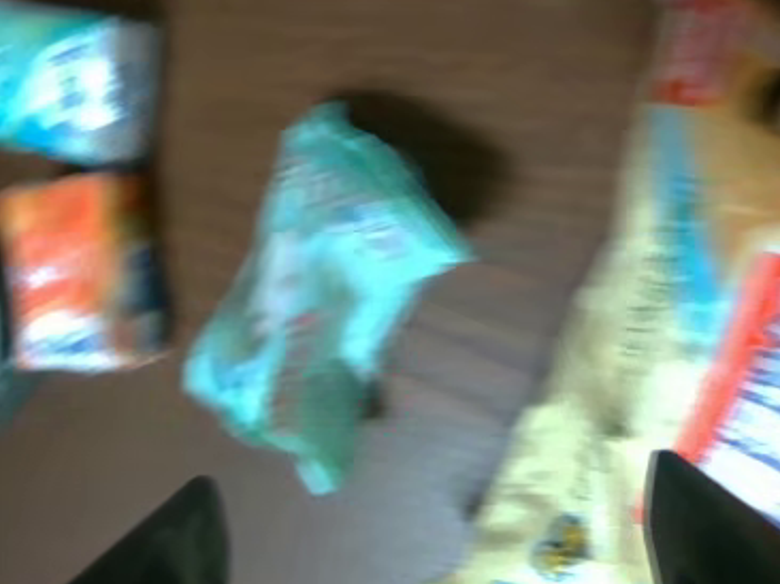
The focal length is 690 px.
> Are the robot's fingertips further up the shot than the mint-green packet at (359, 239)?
no
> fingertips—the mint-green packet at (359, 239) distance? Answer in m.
0.120
